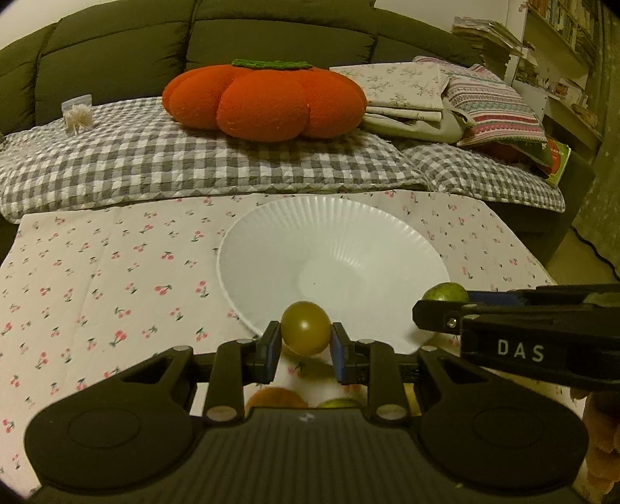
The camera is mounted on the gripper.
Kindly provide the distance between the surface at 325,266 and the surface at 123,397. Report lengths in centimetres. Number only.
25
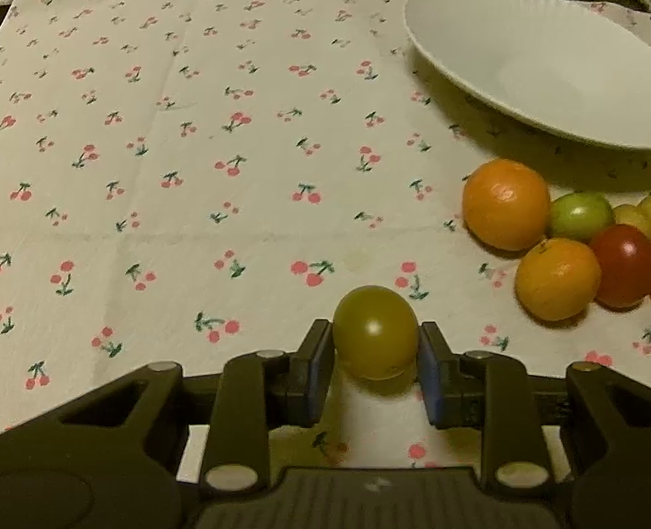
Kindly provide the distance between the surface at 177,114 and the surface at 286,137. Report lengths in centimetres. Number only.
7
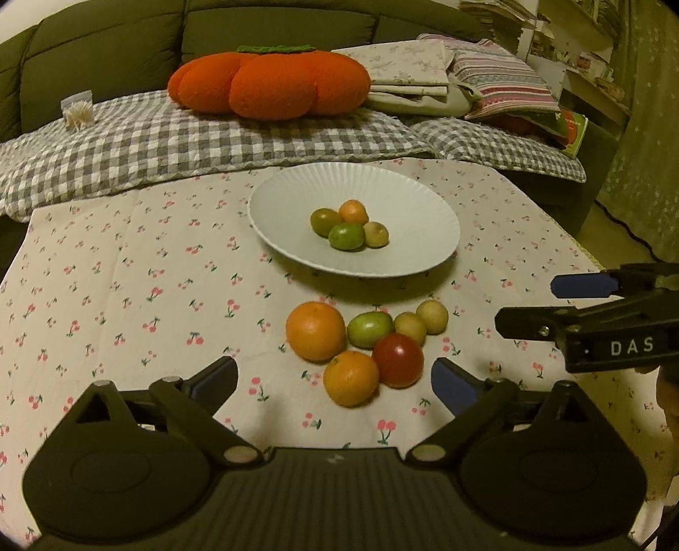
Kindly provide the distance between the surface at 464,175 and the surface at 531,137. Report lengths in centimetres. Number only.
45
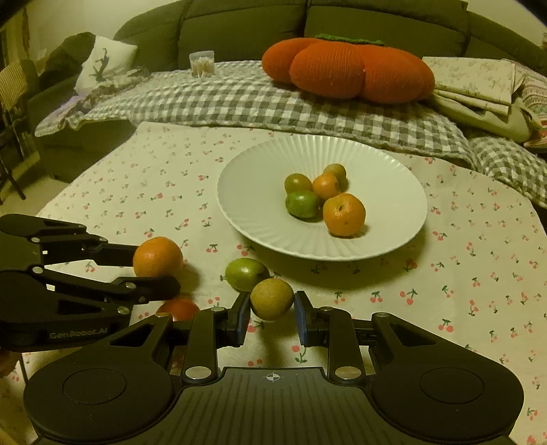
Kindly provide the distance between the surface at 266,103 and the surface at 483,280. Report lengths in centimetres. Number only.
43
